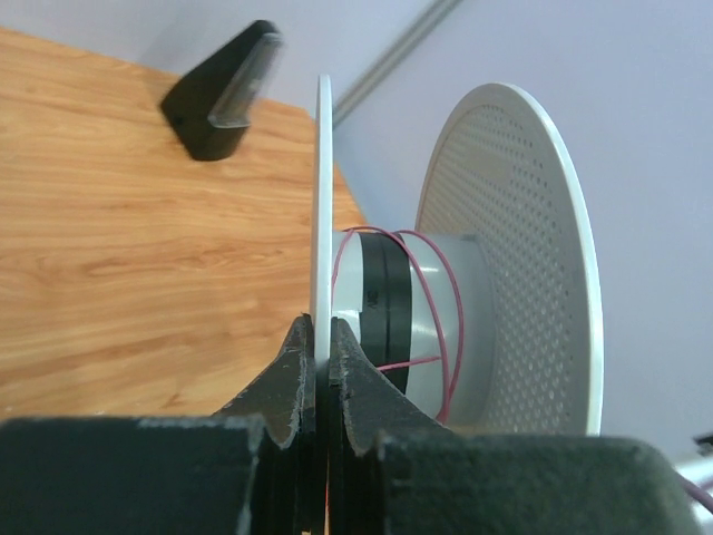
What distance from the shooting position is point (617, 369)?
30.57 inches

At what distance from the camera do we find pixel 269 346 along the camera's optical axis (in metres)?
0.604

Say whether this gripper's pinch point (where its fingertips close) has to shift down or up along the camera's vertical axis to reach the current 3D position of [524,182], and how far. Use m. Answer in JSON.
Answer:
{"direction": "up", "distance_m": 0.044}

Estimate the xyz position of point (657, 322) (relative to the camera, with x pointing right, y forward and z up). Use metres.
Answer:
(0.448, 0.741, -0.082)

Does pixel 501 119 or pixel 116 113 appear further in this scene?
pixel 116 113

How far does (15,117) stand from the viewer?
0.511 meters

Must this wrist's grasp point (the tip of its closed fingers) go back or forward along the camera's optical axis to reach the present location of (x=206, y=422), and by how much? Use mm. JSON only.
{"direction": "back", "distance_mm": 115}

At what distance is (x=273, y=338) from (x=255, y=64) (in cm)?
35.6

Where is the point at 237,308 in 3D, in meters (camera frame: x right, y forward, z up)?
(-0.150, 0.600, -0.051)

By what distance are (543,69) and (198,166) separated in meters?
0.579

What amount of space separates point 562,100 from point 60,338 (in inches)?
30.93

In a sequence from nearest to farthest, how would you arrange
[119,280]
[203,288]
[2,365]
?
[2,365] < [119,280] < [203,288]

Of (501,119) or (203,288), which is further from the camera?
(203,288)

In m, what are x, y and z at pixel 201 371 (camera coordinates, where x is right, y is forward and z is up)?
(-0.170, 0.516, -0.114)

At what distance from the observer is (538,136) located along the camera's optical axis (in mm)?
137

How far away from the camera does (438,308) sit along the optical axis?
0.170m

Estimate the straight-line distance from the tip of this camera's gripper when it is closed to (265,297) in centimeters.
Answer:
50.9

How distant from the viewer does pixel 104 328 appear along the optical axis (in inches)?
18.25

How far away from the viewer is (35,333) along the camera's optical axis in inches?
16.32

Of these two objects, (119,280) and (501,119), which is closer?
(501,119)

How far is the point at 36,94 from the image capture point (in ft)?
1.795

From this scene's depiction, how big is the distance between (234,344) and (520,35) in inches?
27.35

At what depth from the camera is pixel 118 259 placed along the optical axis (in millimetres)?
514

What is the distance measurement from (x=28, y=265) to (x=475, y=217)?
0.444 metres

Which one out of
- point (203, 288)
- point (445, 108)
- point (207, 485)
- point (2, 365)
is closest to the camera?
point (207, 485)

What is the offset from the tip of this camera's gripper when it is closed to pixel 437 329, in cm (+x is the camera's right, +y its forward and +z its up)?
(3.8, 1.8, -0.2)

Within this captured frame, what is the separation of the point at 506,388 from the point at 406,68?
916 mm
